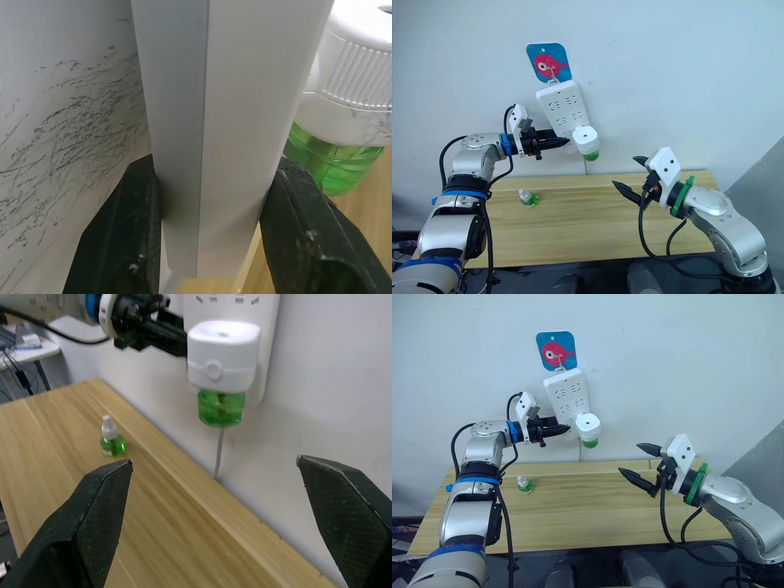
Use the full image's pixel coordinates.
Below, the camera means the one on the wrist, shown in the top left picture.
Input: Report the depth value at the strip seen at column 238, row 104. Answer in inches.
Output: 2.4 inches
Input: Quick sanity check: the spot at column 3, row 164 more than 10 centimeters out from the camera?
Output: no
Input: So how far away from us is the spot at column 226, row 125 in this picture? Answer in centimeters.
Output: 6.3 centimeters
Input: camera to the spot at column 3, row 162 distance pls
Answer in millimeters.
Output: 73 millimeters
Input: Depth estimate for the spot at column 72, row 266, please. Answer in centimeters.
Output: 6.0 centimeters
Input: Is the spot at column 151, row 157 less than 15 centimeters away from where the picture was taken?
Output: yes
